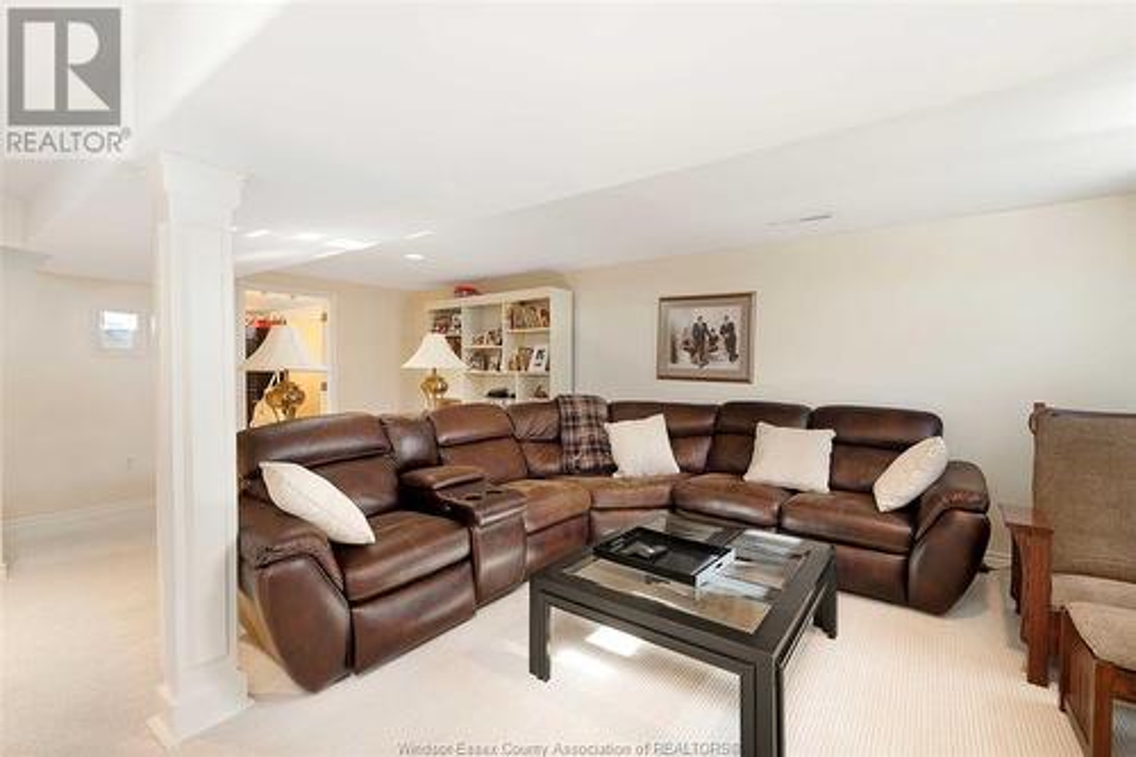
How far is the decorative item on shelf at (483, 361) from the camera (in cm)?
546.5
